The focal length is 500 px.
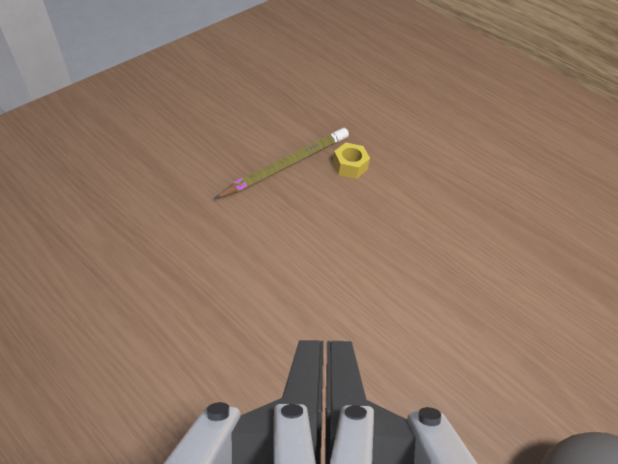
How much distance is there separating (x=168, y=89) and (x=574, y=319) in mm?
384

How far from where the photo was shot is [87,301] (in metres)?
0.326

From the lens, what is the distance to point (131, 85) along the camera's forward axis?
0.462 metres

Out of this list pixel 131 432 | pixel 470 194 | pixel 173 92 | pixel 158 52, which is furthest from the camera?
pixel 158 52

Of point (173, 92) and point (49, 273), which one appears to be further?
point (173, 92)

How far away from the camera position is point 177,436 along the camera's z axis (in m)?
0.279

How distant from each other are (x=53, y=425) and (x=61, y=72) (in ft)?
4.531

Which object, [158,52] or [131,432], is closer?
[131,432]

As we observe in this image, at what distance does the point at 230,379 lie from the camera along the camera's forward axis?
0.986 feet

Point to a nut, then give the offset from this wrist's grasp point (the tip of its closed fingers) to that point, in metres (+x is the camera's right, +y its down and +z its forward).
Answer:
(351, 155), offset (0.031, -0.106, 0.274)

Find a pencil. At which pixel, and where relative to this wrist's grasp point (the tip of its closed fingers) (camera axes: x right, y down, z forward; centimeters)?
[284, 162], offset (-2.4, -9.7, 25.8)

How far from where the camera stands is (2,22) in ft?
4.053

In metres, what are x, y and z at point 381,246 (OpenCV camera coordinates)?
(0.054, 0.011, 0.370)

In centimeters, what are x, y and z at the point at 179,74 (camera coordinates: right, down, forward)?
(-12.2, -14.7, 47.7)

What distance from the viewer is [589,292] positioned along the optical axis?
1.175 ft

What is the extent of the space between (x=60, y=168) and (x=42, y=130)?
0.163ft

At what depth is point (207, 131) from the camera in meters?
0.431

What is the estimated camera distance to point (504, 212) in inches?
15.76

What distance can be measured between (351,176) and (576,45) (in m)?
0.483
